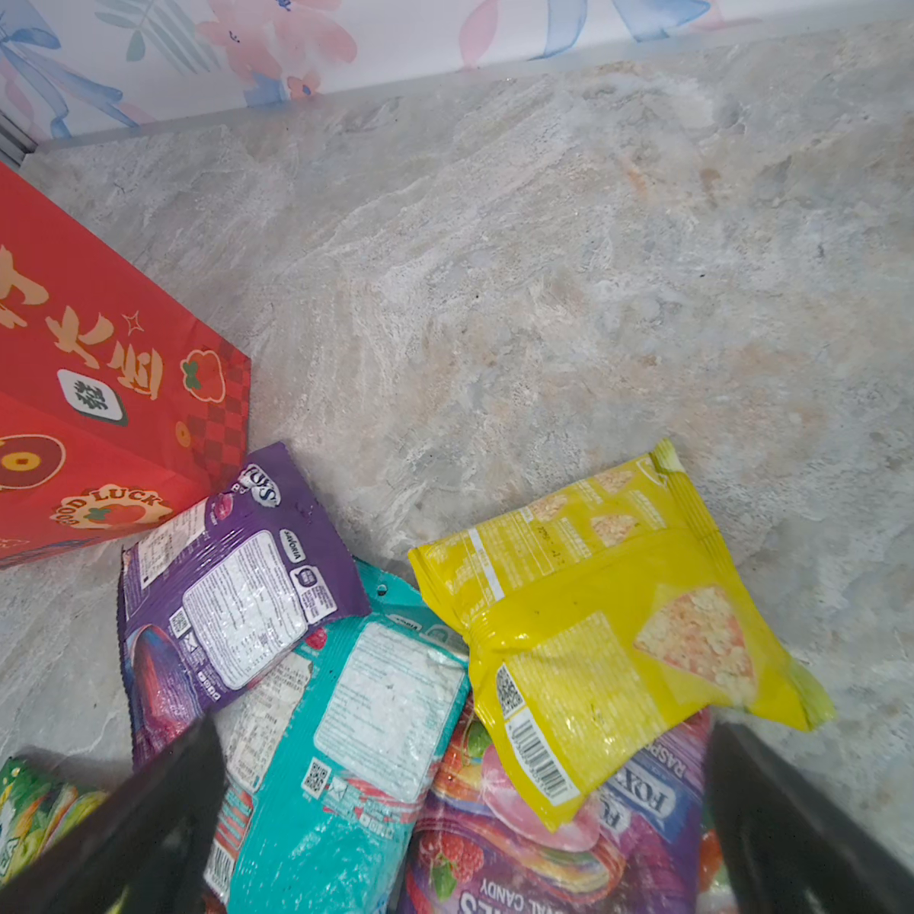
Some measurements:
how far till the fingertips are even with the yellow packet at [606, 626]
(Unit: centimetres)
Approximately 8.5 centimetres

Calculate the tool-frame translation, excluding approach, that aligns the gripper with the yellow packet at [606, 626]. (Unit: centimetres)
5.5 centimetres right, 5.4 centimetres down

